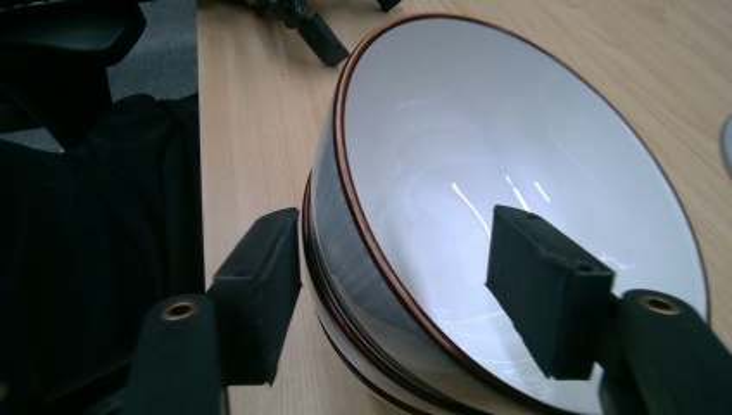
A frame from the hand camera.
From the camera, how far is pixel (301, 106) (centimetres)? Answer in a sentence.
The distance between the lens and pixel (301, 106) is 28.4 cm.
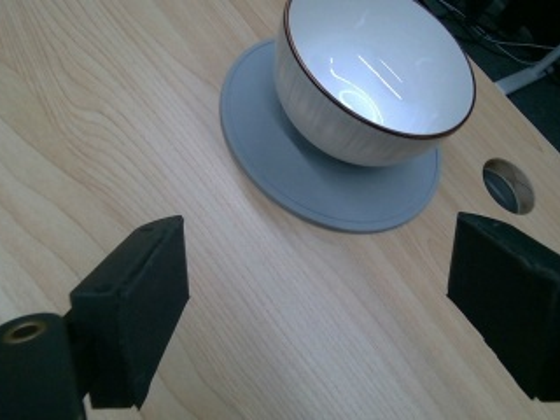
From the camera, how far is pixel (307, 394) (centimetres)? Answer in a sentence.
The distance between the lens and pixel (307, 394) is 18.2 cm.
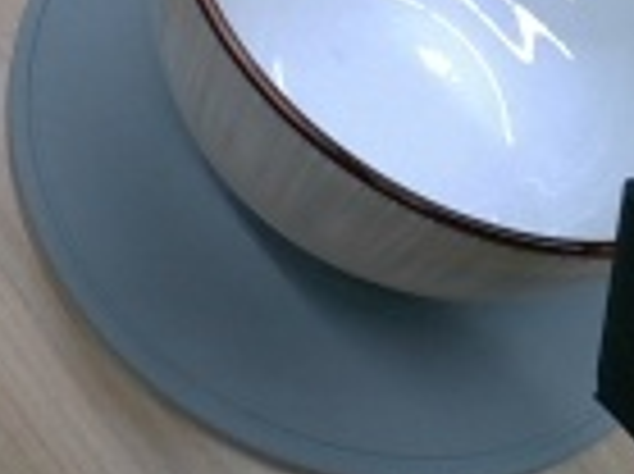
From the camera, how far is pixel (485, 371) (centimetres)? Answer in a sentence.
The distance between the lens and pixel (485, 371) is 20.7 cm.
